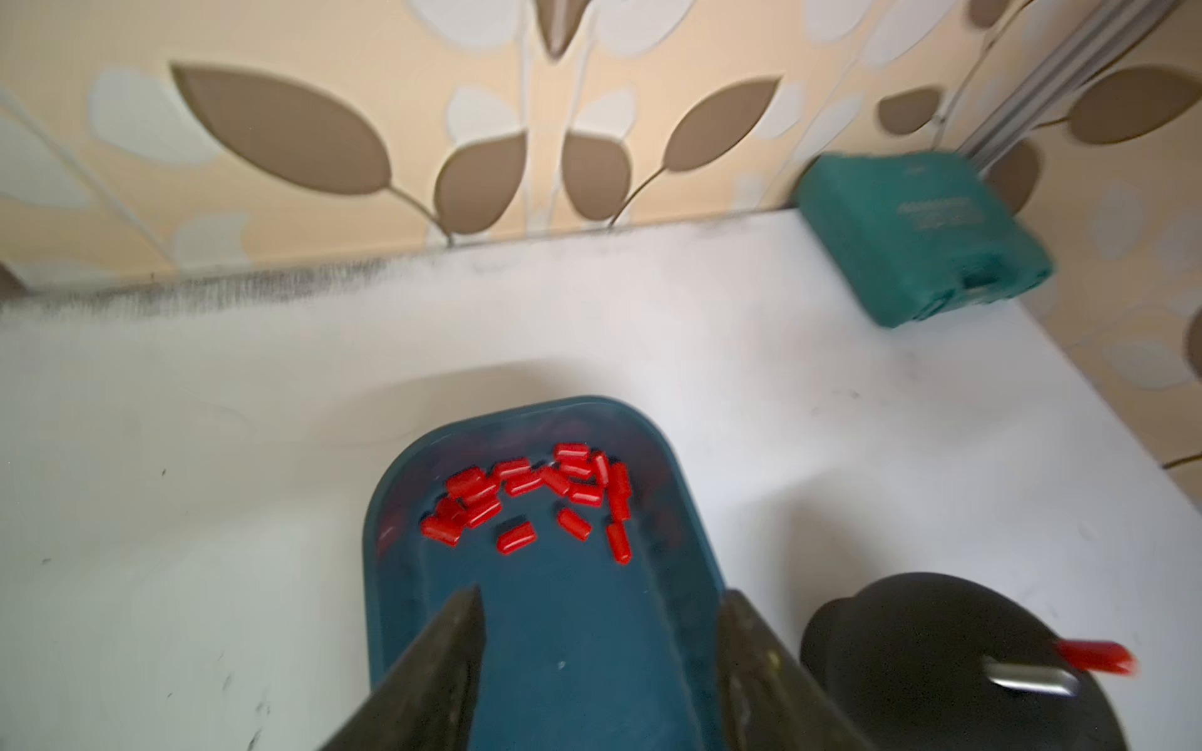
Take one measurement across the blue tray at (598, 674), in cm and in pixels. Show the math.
Physical size: about 17.3 cm
Opposite edges: (364, 576), (719, 573)
Size in the image = sqrt((719 - 364)^2 + (576 - 573)^2) = 355 px
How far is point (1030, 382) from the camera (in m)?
0.441
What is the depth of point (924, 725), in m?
0.193
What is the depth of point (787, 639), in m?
0.276
